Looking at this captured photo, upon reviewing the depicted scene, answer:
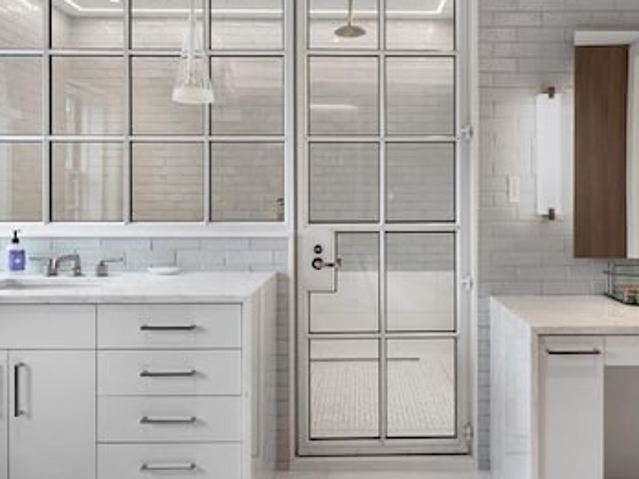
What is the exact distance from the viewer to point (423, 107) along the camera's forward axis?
363cm

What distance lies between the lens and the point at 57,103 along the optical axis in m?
3.71

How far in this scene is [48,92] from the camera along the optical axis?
3.69m

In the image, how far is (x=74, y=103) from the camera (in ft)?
12.2

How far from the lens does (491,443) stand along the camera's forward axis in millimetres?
3469

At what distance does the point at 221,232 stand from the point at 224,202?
158 mm

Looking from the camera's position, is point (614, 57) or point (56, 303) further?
point (614, 57)

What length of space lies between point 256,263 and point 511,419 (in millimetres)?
1435

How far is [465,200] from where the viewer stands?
3595 mm

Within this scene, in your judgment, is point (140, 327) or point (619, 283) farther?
point (619, 283)

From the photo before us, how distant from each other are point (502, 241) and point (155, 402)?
5.77 feet

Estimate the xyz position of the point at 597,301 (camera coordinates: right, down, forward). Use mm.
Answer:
(1279, 287, 3259)

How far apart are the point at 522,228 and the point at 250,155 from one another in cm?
139

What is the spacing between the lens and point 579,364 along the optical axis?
2679 millimetres

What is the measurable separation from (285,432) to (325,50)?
1.92m

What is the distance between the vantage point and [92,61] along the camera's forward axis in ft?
12.2

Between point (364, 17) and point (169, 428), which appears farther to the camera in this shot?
point (364, 17)

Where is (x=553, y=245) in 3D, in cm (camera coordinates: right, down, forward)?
(114, 3, 347)

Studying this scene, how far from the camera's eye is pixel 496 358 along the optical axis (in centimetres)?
332

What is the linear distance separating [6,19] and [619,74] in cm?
301

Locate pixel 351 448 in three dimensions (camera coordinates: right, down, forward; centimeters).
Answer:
(17, 105, 367)
